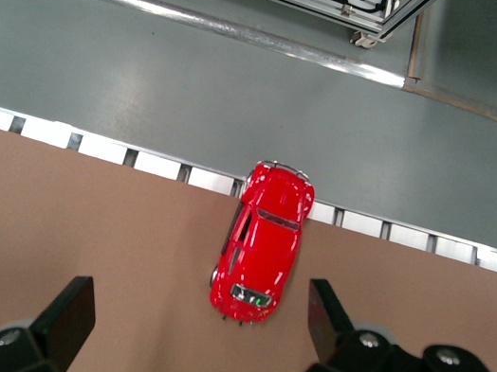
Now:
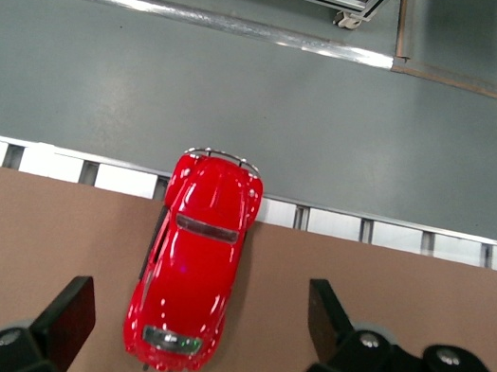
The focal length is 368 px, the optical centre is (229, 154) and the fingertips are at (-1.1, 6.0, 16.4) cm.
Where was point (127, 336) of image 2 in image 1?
[213, 293]
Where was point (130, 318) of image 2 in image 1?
[218, 280]
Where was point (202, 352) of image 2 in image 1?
[267, 309]
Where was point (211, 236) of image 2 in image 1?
[281, 225]
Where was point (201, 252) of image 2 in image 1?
[274, 236]
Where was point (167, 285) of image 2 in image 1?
[251, 258]
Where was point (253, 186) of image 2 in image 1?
[308, 192]
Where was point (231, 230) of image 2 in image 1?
[294, 222]
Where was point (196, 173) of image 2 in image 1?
[269, 179]
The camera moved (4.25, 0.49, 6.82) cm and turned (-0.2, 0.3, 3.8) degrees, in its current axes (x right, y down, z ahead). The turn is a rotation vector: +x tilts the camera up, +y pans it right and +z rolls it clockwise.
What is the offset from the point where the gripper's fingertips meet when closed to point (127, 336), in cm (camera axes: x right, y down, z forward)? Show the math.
In image 1: (213, 293)
Lens distortion: small
With the camera's turn undone = (213, 293) rotated by (0.2, -0.3, -3.8) degrees = (220, 292)
Shift in x = 220 - 127 = 93 px
Pixels from centre = 220 - 229 = -9 px
Depth = (focal length * move right - pixels from centre * move ahead) / shift = (368 * 4.25 - (-9) * 6.82) / 93 = (1564 - (-61.38)) / 93 = 1625.38 / 93 = 17.5 cm
Right of the camera = (x - centre x) * depth / focal length = (127 - 229) * 17.5 / 368 = -4.9 cm
Down from the camera = (y - centre y) * depth / focal length = (336 - 154) * 17.5 / 368 = 8.7 cm
Offset = (right, down, depth) - fingertips = (-4.9, 8.7, 17.5) - (-1.1, 6.0, 16.4) = (-3.8, 2.7, 1.1) cm
Is that point where the fingertips would close? no
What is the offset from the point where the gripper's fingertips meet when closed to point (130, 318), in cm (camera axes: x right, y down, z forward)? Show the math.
In image 1: (218, 280)
Lens distortion: small
With the camera's turn undone = (218, 280) rotated by (0.2, -0.3, -3.8) degrees = (224, 279)
Shift in x = 224 - 130 = 94 px
Pixels from centre = 224 - 229 = -5 px
Depth = (focal length * move right - pixels from centre * move ahead) / shift = (368 * 4.25 - (-5) * 6.82) / 94 = (1564 - (-34.1)) / 94 = 1598.1 / 94 = 17.0 cm
Right of the camera = (x - centre x) * depth / focal length = (130 - 229) * 17.0 / 368 = -4.6 cm
Down from the camera = (y - centre y) * depth / focal length = (318 - 154) * 17.0 / 368 = 7.6 cm
Offset = (right, down, depth) - fingertips = (-4.6, 7.6, 17.0) - (-1.1, 6.0, 16.4) = (-3.5, 1.6, 0.6) cm
Is that point where the fingertips would close? maybe
